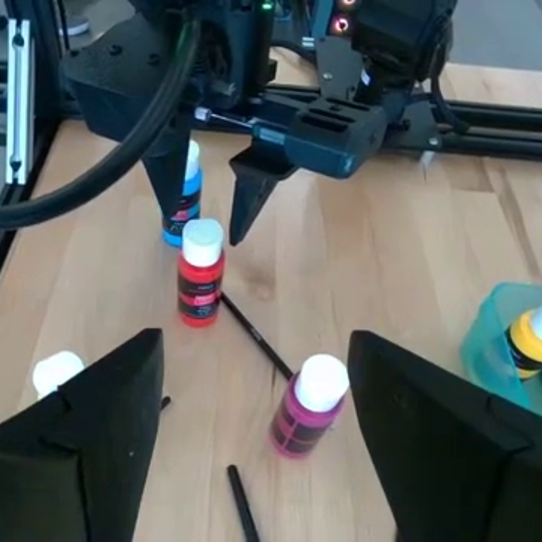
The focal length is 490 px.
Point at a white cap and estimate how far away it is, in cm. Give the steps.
Location: (324, 375)
Opposite edges: (304, 407), (336, 360)
Apparent span = √((336 - 304)² + (407 - 360)²) = 57 px
Actual span ≈ 3.2 cm
Distance from the camera = focal length · actual span / apparent span = 490 · 3.2 / 57 = 27.5 cm
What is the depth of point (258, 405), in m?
0.359
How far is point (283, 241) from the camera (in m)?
0.455
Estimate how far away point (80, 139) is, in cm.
52.4
